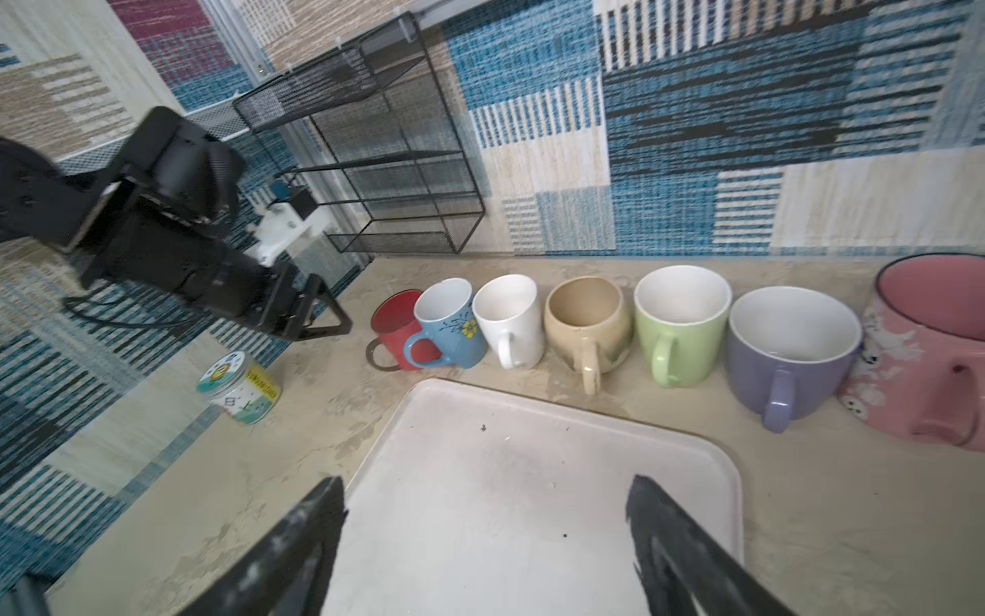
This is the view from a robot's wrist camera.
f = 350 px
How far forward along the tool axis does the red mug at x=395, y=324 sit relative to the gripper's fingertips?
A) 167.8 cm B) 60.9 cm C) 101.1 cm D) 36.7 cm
D)
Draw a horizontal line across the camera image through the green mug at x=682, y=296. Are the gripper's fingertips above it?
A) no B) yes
A)
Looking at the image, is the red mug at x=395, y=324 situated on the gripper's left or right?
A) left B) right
A)
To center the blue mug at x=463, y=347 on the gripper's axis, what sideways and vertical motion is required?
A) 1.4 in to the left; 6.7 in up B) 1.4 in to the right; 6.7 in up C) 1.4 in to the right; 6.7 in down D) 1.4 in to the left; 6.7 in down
D)
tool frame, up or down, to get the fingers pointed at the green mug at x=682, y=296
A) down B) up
A)
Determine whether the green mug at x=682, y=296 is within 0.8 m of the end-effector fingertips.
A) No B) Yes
B)
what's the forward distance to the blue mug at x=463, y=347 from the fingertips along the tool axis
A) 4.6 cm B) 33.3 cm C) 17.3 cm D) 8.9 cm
B)
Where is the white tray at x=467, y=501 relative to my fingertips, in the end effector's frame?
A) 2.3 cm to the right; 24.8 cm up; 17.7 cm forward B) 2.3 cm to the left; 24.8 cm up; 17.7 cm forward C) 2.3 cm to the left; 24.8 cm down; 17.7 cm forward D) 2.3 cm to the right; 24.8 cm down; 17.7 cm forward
C)
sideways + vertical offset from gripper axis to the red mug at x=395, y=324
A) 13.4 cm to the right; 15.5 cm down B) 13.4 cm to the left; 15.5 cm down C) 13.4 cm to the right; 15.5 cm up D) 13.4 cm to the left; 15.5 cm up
B)
